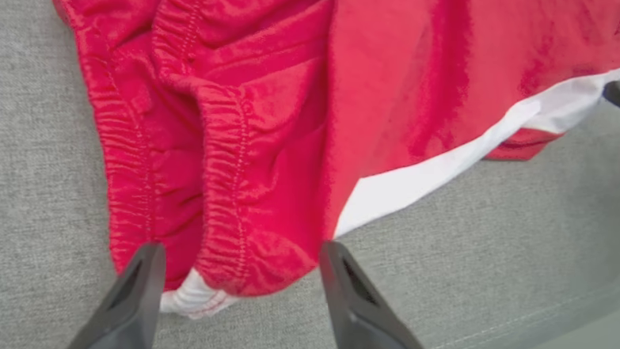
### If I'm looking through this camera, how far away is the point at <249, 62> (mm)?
161 mm

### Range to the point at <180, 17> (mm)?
152 mm

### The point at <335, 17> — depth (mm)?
163 mm

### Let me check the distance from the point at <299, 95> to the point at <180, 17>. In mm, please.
55 mm

